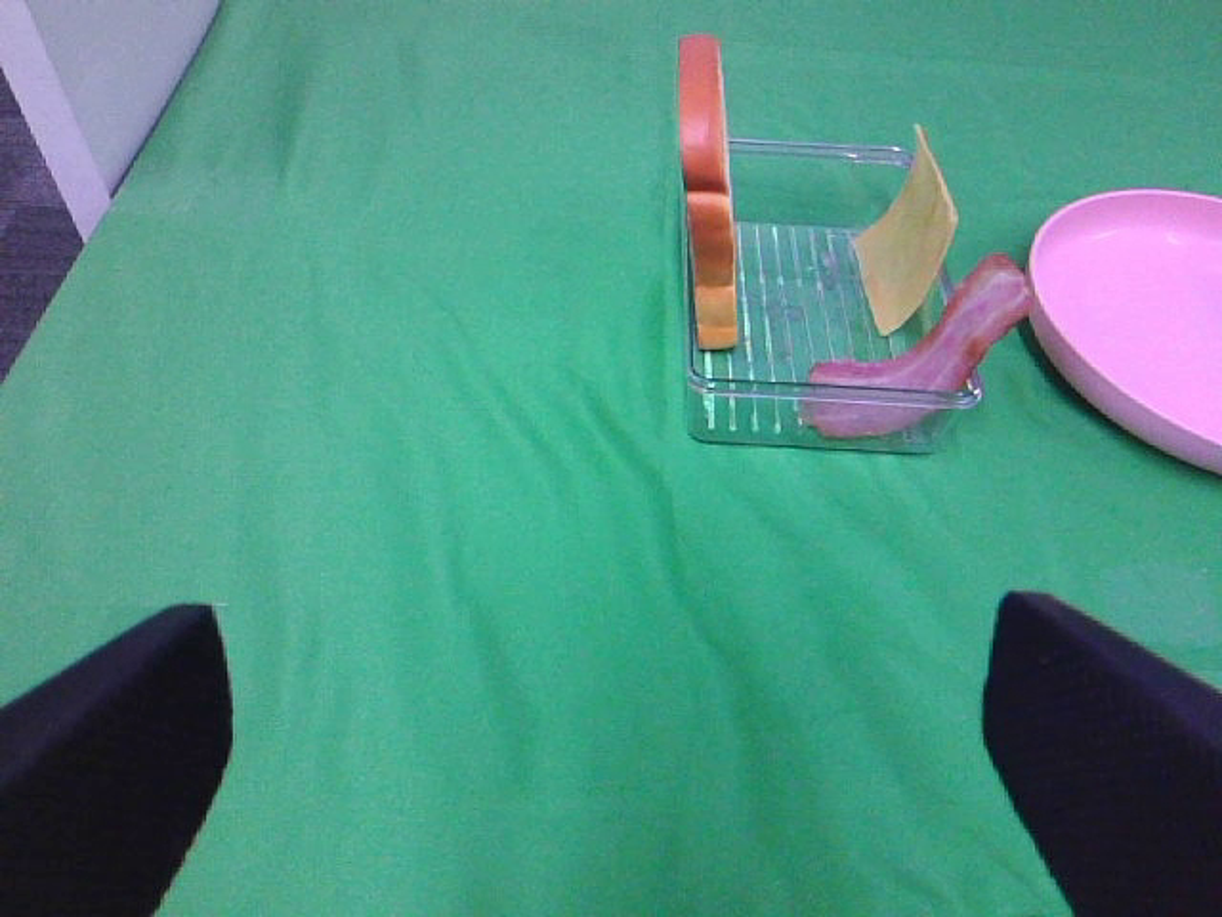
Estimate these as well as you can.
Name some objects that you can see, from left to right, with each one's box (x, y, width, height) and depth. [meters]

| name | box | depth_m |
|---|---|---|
| orange toy food | [678, 34, 61, 316] | 0.435 |
| clear plastic basket | [684, 139, 299, 314] | 0.576 |
| tan flat toy food | [853, 126, 106, 208] | 0.516 |
| pink plate | [1029, 189, 193, 285] | 0.549 |

